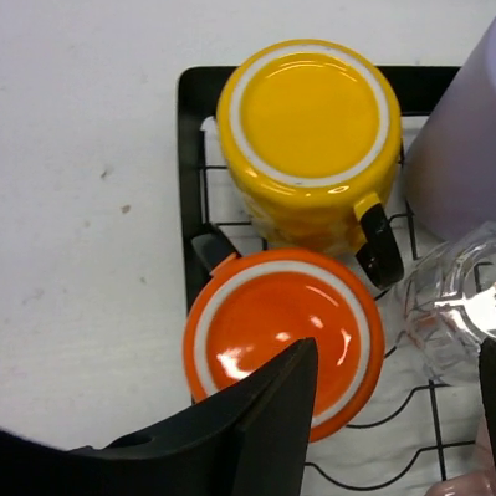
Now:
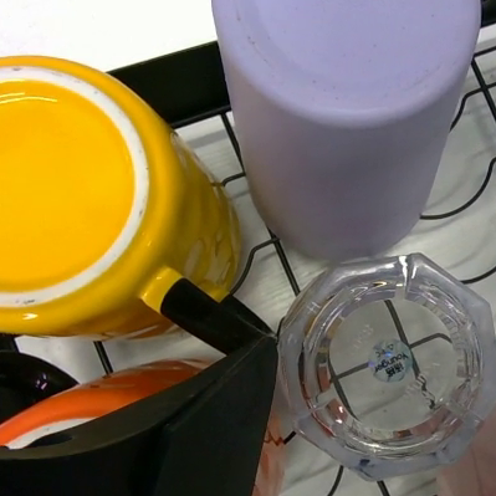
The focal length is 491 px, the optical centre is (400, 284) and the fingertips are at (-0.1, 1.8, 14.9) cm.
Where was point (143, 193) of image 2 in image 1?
[381, 141]
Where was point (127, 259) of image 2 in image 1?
[359, 177]
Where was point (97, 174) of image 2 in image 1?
[356, 122]
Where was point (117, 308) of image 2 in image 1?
[337, 208]
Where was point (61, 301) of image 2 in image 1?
[315, 189]
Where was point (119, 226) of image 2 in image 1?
[361, 156]
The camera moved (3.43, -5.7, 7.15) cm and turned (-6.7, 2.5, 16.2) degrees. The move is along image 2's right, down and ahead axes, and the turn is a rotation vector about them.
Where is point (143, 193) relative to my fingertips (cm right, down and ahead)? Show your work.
In image 1: (381, 141)
Lens distortion: small
Corrected for the turn = (381, 141) rotated by (6.7, -2.5, -16.2) degrees = (309, 91)
Shift in x = 309 − 143 = 166 px
Pixels from centre = 309 − 400 = -91 px
Depth = (focal length × move right − pixels from centre × move ahead) ÷ shift = (491 × 3.43 − (-91) × 7.15) ÷ 166 = (1684.13 − (-650.65)) ÷ 166 = 2334.78 ÷ 166 = 14.1 cm
Right of the camera = (x − centre x) × depth ÷ focal length = (143 − 400) × 14.1 ÷ 491 = -7.4 cm
Down from the camera = (y − centre y) × depth ÷ focal length = (193 − 284) × 14.1 ÷ 491 = -2.6 cm
Offset = (right, down, depth) − fingertips = (-7.4, -2.6, 14.1) − (-0.1, 1.8, 14.9) = (-7.3, -4.4, -0.8) cm
Would the fingertips close on that exact spot? no
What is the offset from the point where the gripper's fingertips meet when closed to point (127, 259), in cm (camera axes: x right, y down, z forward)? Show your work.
In image 1: (359, 177)
Lens distortion: small
Corrected for the turn = (359, 177) rotated by (6.7, -2.5, -16.2) degrees = (298, 135)
Shift in x = 298 − 127 = 171 px
Pixels from centre = 298 − 400 = -102 px
Depth = (focal length × move right − pixels from centre × move ahead) ÷ shift = (491 × 3.43 − (-102) × 7.15) ÷ 171 = (1684.13 − (-729.3)) ÷ 171 = 2413.43 ÷ 171 = 14.1 cm
Right of the camera = (x − centre x) × depth ÷ focal length = (127 − 400) × 14.1 ÷ 491 = -7.8 cm
Down from the camera = (y − centre y) × depth ÷ focal length = (259 − 284) × 14.1 ÷ 491 = -0.7 cm
Offset = (right, down, depth) − fingertips = (-7.8, -0.7, 14.1) − (-0.1, 1.8, 14.9) = (-7.7, -2.5, -0.8) cm
Would the fingertips close on that exact spot? no
